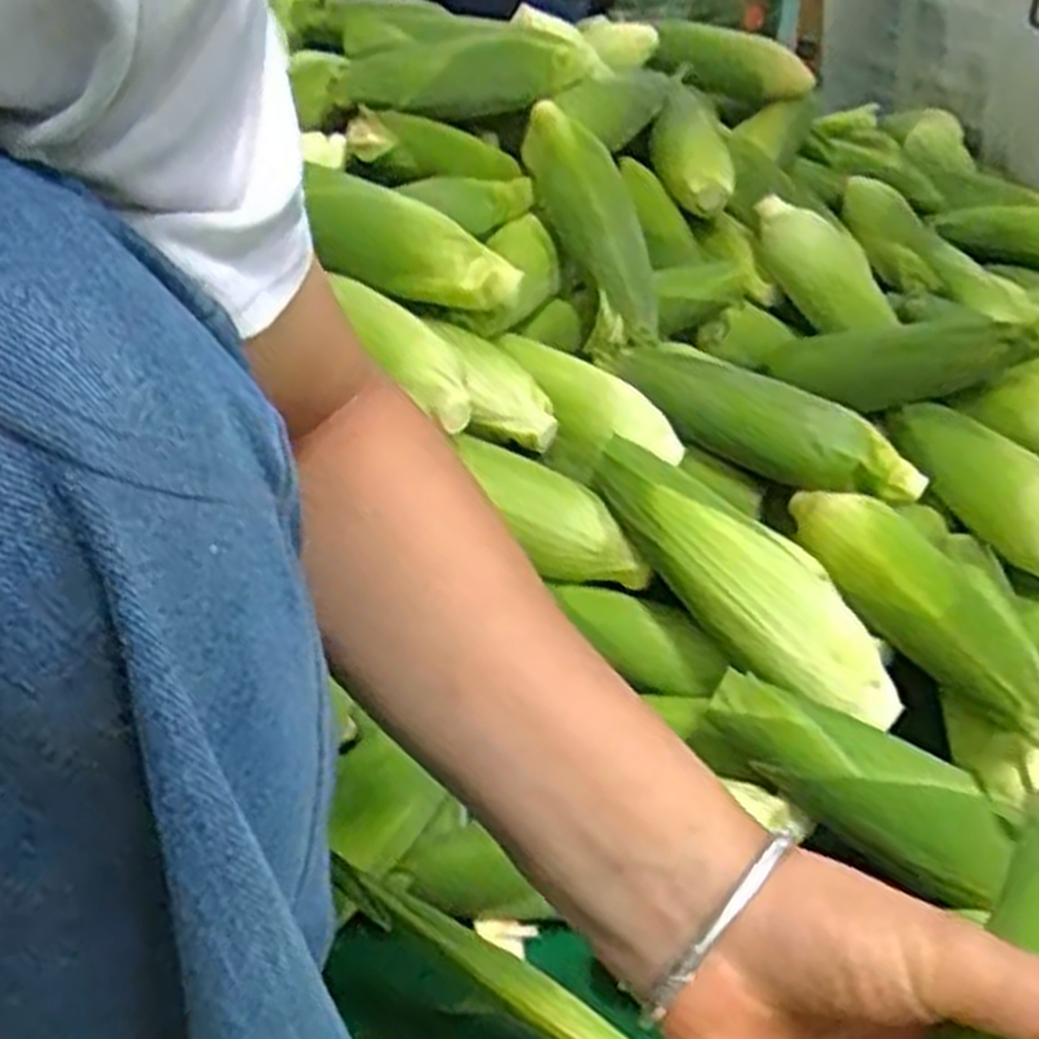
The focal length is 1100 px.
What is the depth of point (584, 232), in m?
0.848
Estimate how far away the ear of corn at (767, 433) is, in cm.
81.2
